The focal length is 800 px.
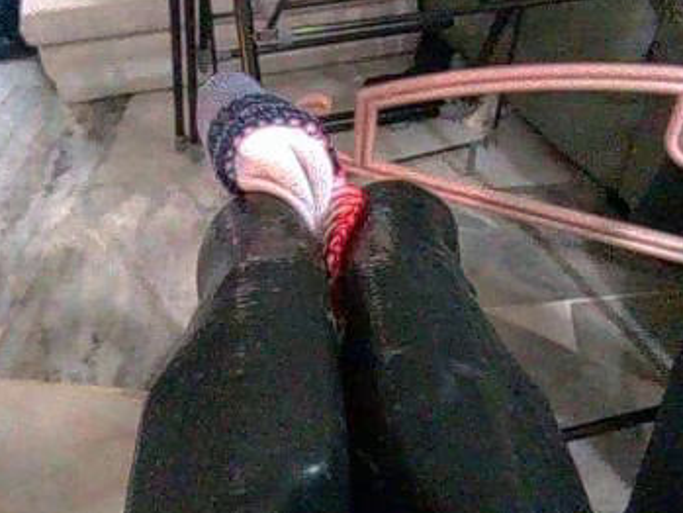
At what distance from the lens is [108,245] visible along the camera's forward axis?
1.259m

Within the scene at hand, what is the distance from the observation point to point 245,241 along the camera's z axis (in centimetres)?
8.0

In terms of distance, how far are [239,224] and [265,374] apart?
1.06 inches

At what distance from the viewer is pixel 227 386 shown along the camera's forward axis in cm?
6.1

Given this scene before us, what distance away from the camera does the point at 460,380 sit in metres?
0.064

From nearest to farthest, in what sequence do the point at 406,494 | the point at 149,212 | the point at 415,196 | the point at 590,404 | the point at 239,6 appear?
the point at 406,494
the point at 415,196
the point at 239,6
the point at 590,404
the point at 149,212

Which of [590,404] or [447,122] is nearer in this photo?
[590,404]

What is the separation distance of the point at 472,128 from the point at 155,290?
689 mm

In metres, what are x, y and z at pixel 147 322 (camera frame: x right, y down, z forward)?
(-0.279, 0.094, 1.137)

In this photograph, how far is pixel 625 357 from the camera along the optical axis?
112.1 centimetres

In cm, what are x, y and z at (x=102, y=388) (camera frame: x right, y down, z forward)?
(-31.9, 17.6, 105.6)

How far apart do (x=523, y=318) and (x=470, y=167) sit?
14.18 inches

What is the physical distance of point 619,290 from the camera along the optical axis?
122.0cm

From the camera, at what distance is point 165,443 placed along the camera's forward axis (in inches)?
2.43

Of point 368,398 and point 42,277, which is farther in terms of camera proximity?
point 42,277

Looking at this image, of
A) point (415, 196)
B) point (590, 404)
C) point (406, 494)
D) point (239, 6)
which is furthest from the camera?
point (590, 404)

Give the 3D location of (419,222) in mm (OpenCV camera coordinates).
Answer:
(8, -4, 84)

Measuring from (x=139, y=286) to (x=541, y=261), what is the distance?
61.3cm

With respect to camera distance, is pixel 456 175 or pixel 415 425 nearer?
pixel 415 425

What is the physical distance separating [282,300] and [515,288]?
3.863 feet

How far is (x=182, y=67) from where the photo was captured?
4.044 feet

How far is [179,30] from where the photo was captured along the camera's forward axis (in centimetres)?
115.4
